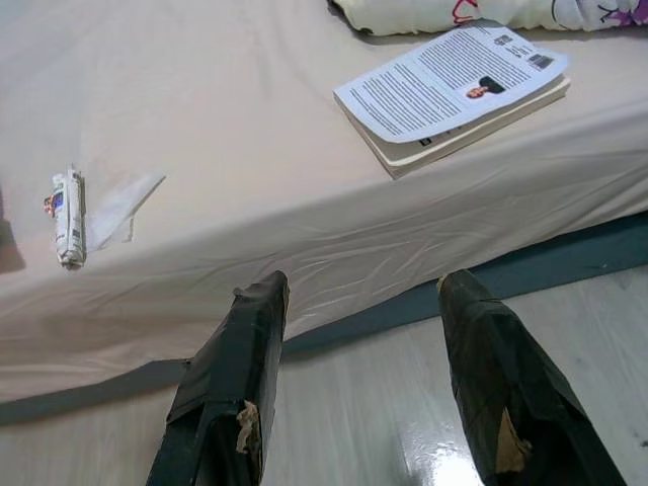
1. Say the depth of the spot at pixel (296, 39).
Roughly 0.556 meters.
2. Say the depth of the spot at pixel (311, 21).
Roughly 0.568 meters.
3. Say the depth of the spot at pixel (365, 160).
Roughly 0.433 meters.
4. Say the depth of the spot at pixel (123, 267).
Roughly 0.451 meters.
5. Say the depth of the spot at pixel (41, 177).
Roughly 0.520 meters.
6. Say the depth of the spot at pixel (203, 157).
Roughly 0.483 meters.
7. distance camera the spot at pixel (448, 53)
Roughly 0.456 meters.
8. Could you work out the distance between the spot at pixel (311, 21) and the spot at pixel (123, 267)?
Roughly 0.405 meters.
